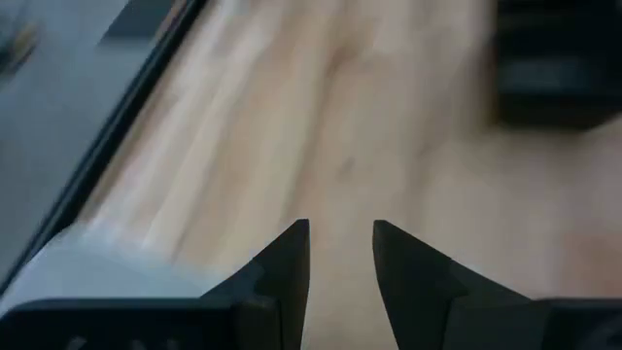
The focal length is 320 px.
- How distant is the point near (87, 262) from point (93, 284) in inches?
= 1.0
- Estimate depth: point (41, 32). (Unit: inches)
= 89.8
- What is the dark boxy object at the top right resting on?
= a wood-grain surface
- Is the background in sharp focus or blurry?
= blurry
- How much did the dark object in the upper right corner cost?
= The photo doesn't show its price, so I can't tell.
